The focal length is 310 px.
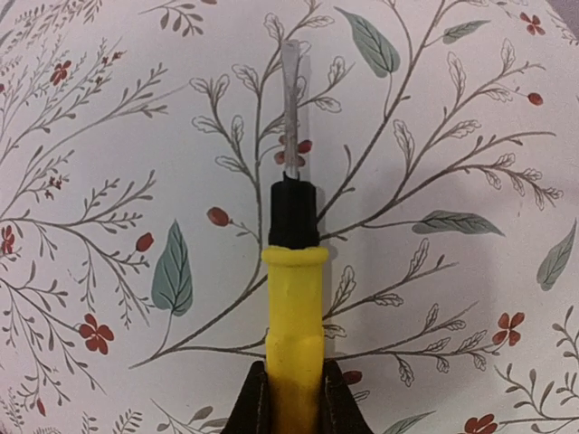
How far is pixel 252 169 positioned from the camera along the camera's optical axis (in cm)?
10.1

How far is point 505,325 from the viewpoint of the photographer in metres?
0.089

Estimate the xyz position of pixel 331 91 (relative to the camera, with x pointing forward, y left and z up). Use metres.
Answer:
(0.099, -0.014, 0.042)

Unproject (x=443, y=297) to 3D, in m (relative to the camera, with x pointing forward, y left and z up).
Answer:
(0.093, -0.051, -0.027)

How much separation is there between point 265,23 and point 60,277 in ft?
0.448

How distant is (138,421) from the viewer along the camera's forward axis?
10.2 cm

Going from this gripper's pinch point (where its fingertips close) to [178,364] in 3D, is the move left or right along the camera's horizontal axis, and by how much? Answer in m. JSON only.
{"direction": "left", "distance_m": 0.043}

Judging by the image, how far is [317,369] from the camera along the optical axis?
0.082 meters

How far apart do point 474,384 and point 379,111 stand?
0.106 metres

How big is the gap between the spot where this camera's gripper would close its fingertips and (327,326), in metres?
0.019

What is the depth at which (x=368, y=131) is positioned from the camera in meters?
0.097

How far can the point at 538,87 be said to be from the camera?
0.091m

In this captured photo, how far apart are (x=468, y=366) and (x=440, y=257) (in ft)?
0.144

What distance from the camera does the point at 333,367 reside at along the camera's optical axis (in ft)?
0.275

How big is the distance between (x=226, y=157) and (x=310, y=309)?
0.056 meters

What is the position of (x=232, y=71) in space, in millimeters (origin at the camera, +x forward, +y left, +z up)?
(103, 21, 52)

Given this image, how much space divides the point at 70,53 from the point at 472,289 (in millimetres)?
206

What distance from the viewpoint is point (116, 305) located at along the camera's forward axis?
10.4 cm

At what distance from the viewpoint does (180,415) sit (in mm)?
100

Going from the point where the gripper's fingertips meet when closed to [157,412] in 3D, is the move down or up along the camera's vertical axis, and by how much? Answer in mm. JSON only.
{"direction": "down", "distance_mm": 29}

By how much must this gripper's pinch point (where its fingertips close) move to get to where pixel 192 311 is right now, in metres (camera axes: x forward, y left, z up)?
(0.008, 0.036, 0.019)

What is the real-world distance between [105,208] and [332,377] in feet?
0.332
